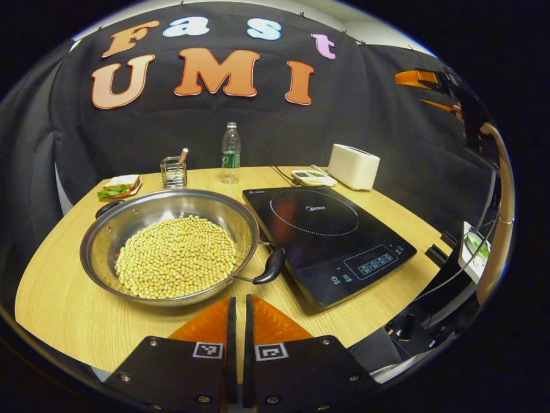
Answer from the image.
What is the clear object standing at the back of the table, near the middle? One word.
Bottle
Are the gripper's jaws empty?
Yes, the gripper isn't holding anything.
which is nearer, the spot at <120, 186> or the surface at <321, 135>
the spot at <120, 186>
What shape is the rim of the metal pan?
Round
